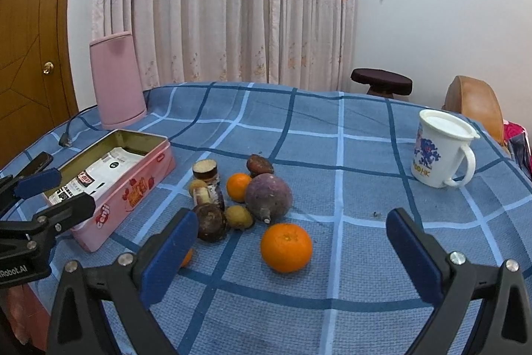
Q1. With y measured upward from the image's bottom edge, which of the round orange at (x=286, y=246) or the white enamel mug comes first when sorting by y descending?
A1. The white enamel mug.

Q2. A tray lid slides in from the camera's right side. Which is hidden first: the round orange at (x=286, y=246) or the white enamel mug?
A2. The white enamel mug.

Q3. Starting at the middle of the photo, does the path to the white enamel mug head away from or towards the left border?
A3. Away from.

